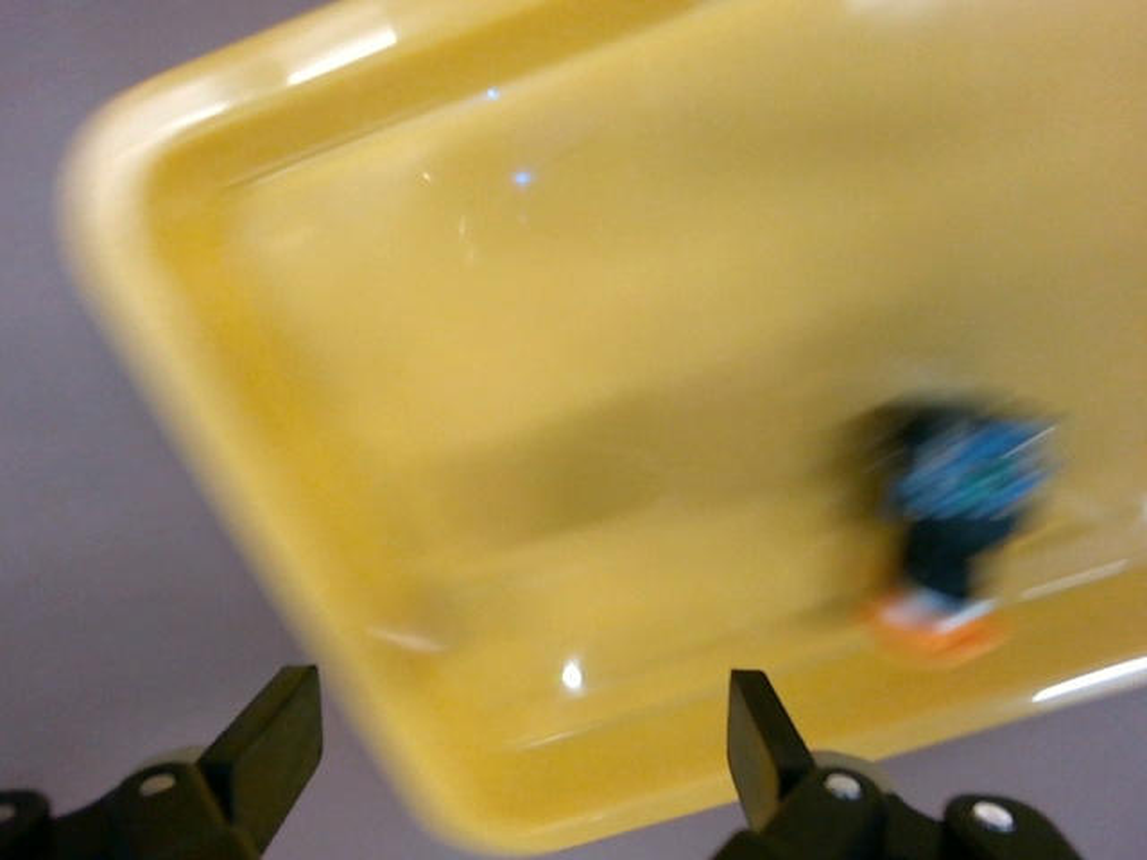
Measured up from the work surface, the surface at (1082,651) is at 2 cm.
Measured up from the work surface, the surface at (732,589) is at 0 cm.
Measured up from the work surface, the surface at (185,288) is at 2 cm.
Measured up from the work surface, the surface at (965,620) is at 3 cm.
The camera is 21 cm above the work surface.
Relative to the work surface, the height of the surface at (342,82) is 2 cm.
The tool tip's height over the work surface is 8 cm.
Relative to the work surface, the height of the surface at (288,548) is 3 cm.
